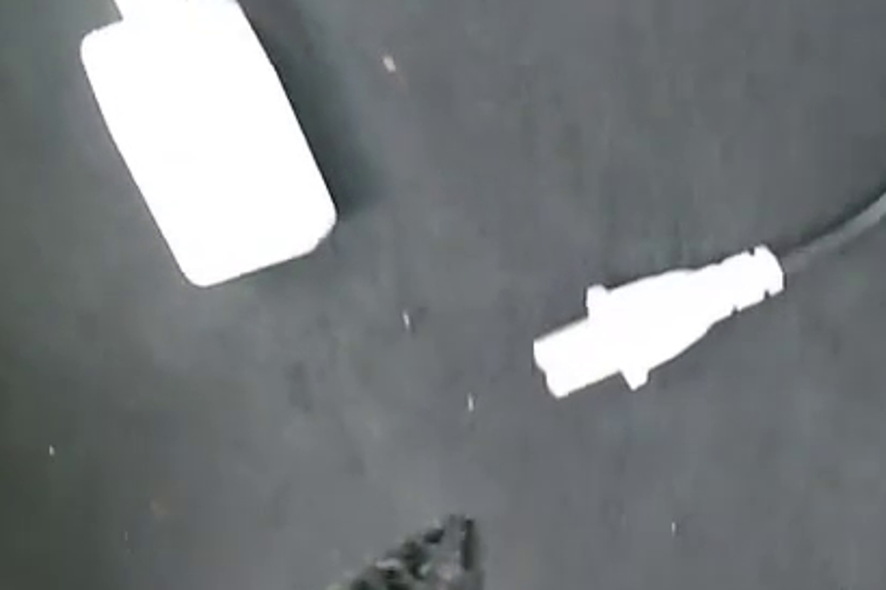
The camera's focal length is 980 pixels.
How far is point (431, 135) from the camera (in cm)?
20.1
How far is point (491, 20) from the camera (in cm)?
19.1
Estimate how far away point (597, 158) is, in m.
0.20
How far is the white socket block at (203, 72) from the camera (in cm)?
18.5
